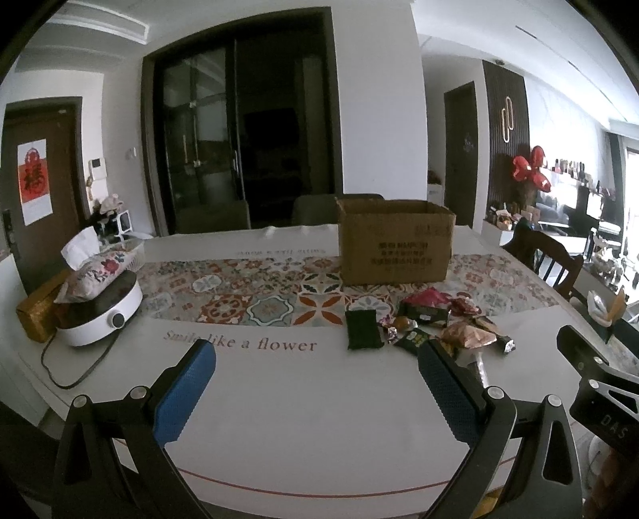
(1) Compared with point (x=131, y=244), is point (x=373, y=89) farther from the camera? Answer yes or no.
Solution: Yes.
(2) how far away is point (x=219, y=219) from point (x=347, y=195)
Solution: Roughly 539 millimetres.
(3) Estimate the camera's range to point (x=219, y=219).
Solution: Roughly 966 millimetres.
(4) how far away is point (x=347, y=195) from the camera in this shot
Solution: Roughly 937 millimetres.
